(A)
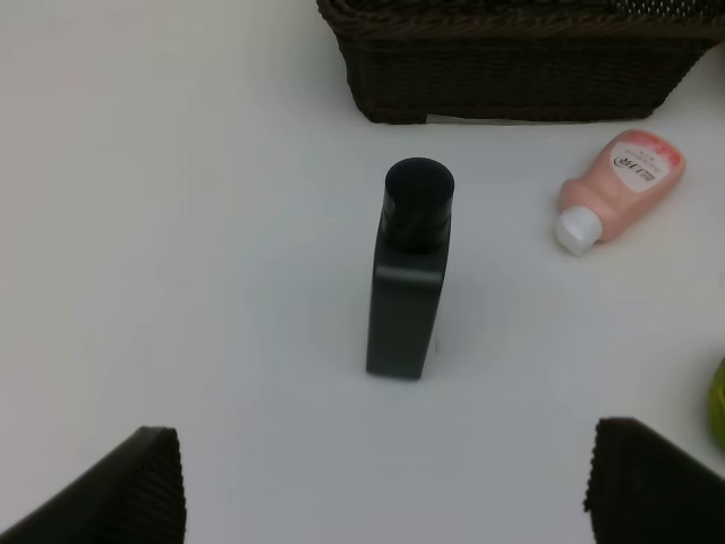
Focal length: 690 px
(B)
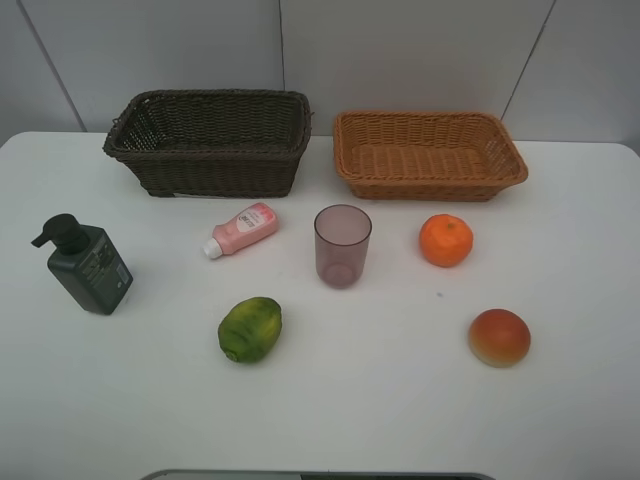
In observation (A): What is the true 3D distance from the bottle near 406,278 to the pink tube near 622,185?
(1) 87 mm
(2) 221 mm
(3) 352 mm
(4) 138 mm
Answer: 2
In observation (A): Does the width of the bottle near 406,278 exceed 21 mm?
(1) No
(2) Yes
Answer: 2
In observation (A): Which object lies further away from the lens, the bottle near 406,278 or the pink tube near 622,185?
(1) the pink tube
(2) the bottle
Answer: 1
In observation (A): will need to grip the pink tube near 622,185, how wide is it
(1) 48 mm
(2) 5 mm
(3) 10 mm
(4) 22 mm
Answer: 1
